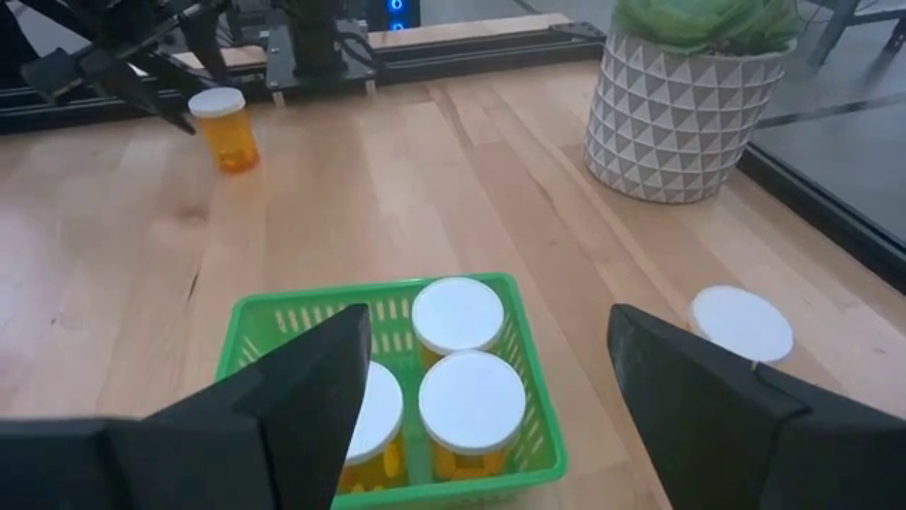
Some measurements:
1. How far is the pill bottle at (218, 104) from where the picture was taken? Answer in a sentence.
The range from the camera to the pill bottle at (218, 104) is 39.7 centimeters.
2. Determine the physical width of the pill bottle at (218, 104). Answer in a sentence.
The physical width of the pill bottle at (218, 104) comes out to 4.0 centimeters.
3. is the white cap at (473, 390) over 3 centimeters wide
Yes.
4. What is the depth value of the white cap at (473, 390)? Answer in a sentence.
The white cap at (473, 390) appears at a camera distance of 19.3 centimeters.
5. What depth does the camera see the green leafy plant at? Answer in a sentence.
The distance between the lens and the green leafy plant is 30.1 centimeters.
